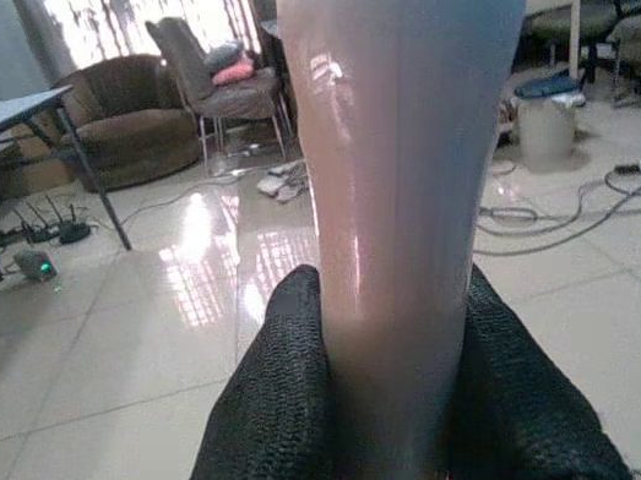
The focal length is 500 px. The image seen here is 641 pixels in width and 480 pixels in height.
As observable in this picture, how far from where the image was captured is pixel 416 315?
60 millimetres

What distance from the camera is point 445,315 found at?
0.06m

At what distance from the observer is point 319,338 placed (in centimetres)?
6.9

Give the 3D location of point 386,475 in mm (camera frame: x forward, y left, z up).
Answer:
(72, -10, -35)

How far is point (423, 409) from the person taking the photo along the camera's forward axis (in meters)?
0.07

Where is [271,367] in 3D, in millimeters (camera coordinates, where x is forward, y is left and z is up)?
(64, 6, -16)

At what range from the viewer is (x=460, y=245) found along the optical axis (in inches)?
2.35

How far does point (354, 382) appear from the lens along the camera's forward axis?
0.216ft

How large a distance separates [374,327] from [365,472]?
0.03 meters

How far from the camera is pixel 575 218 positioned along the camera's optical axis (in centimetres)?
145.6

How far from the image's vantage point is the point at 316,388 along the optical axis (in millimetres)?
62

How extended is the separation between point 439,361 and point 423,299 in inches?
0.43

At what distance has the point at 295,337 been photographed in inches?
2.67

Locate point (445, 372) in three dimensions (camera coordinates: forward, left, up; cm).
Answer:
(6.6, -1.7, -1.8)
